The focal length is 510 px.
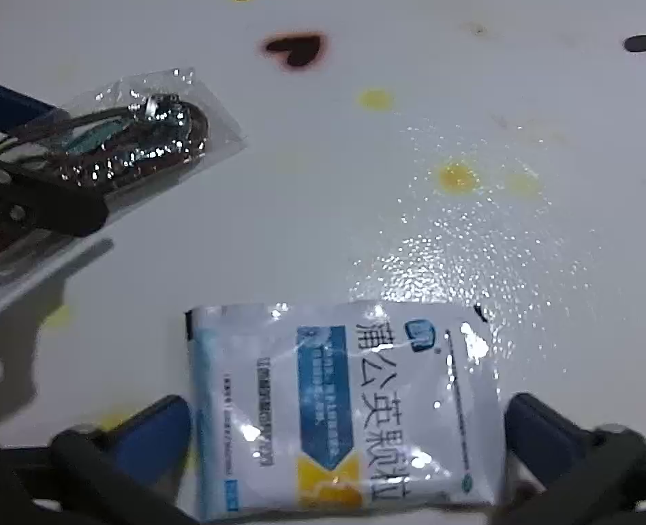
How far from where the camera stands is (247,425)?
145 mm

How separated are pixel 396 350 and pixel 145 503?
0.105 metres

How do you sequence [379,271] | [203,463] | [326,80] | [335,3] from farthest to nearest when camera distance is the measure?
[335,3], [326,80], [379,271], [203,463]

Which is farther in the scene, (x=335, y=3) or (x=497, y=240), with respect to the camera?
(x=335, y=3)

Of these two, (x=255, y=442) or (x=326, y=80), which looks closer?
(x=255, y=442)

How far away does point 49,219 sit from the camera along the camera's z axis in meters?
0.148

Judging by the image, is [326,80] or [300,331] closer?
[300,331]

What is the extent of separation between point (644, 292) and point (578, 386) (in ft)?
0.165

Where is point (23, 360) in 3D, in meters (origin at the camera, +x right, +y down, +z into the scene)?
(-0.117, 0.037, 0.170)

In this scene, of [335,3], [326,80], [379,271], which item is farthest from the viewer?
[335,3]

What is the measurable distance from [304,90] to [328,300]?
0.102 meters

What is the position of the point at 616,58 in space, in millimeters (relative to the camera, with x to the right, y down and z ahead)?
(159, -114, 229)

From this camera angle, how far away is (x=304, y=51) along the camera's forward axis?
233 mm

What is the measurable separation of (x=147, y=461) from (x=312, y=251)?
0.323ft

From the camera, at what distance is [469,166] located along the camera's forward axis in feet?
0.649

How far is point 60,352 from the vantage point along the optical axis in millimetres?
171

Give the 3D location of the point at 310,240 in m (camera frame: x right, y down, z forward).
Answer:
(-0.005, -0.008, 0.186)

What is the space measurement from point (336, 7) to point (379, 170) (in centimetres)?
11.4

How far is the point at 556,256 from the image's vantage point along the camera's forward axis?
0.585 ft

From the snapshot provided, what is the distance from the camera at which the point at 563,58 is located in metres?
0.227

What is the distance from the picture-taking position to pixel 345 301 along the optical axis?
174 millimetres

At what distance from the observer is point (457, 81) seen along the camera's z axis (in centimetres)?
22.0
